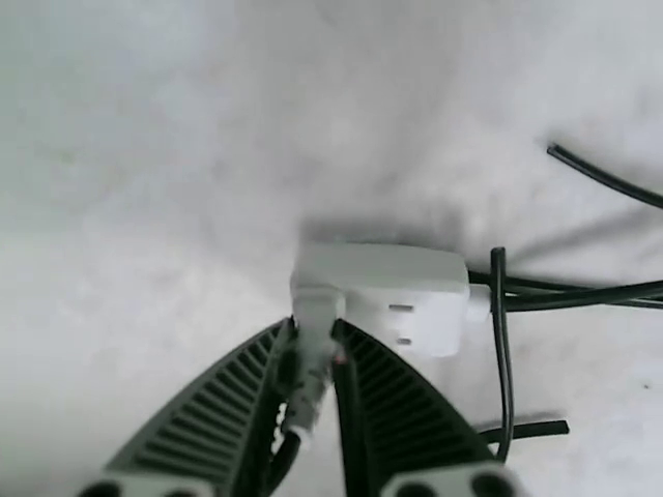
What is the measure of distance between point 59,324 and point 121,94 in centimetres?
9.4

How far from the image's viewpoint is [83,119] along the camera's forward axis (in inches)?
5.88

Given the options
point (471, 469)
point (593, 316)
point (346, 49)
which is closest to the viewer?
point (471, 469)

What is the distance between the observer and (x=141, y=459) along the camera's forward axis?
0.274 ft

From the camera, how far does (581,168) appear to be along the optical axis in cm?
14.1

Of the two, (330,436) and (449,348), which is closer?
(449,348)

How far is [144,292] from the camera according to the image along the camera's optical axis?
0.173 metres

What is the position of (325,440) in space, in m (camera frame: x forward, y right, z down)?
(0.193, -0.002, 0.079)

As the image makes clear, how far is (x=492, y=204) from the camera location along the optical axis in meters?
0.149

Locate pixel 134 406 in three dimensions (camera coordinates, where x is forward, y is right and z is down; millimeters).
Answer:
(196, -82, 66)

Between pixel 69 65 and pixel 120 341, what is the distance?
0.327 ft

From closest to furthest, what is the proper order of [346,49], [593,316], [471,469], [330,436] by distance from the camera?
[471,469]
[346,49]
[593,316]
[330,436]

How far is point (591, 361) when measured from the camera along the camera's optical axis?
0.166 m

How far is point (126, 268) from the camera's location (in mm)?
170

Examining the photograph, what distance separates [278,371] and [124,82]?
100 mm

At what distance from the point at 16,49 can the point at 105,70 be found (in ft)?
0.092

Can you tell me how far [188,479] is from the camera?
80 millimetres

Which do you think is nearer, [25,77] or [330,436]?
[25,77]

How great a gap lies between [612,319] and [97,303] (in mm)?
184

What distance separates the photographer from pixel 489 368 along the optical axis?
176mm

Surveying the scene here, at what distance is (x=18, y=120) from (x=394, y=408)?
0.146 metres

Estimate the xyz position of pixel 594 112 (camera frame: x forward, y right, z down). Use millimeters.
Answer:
(136, 76, -40)
